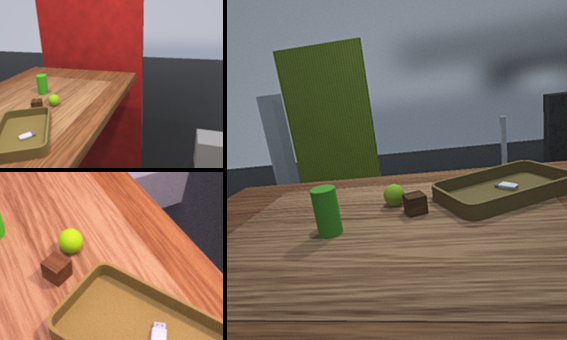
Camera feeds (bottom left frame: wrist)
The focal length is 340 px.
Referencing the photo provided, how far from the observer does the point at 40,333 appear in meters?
0.398

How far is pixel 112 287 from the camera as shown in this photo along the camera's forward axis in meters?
0.444

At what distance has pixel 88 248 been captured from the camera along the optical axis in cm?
49.5

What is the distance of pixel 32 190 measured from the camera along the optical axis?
0.581 metres

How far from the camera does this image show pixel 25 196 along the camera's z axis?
569mm

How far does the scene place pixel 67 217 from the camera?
53.8cm

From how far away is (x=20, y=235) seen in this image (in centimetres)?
50.7
